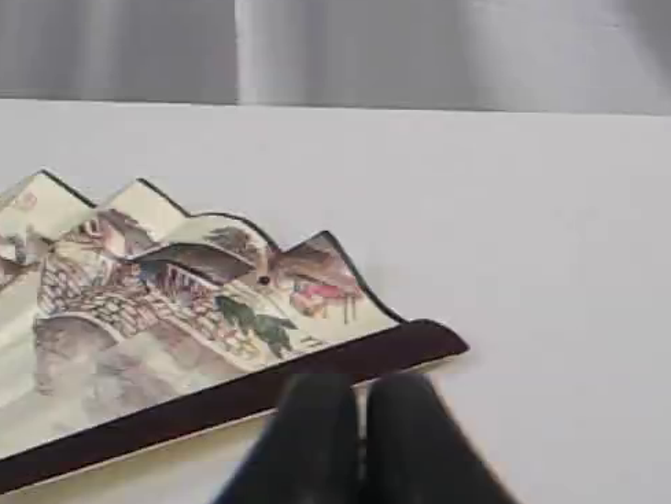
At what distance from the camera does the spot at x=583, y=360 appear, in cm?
About 50.8cm.

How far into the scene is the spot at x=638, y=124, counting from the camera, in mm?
About 715mm.

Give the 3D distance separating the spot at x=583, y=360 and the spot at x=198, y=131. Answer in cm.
About 28.5cm.

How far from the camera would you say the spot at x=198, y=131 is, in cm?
About 70.1cm.

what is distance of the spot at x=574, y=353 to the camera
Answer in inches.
About 20.2in.

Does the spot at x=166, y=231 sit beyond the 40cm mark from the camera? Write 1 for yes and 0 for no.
1

